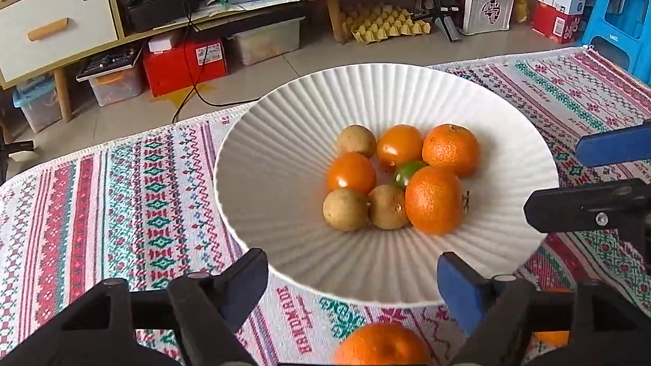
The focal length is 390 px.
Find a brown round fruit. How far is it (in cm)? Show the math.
Pixel: (386, 198)
Edge pixels: (384, 184), (390, 229)
Span in pixels = sqrt((390 - 384)^2 + (229 - 184)^2) = 45 px
Real span: about 2.6 cm
Distance from the camera = focal length * real span / span in pixels = 390 * 2.6 / 45 = 22.5 cm
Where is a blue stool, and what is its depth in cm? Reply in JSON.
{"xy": [649, 29], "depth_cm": 101.2}
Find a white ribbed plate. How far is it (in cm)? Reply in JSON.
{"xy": [278, 152], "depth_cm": 25.8}
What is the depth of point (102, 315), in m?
0.077
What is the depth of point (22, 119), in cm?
85.0
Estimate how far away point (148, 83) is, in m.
1.009
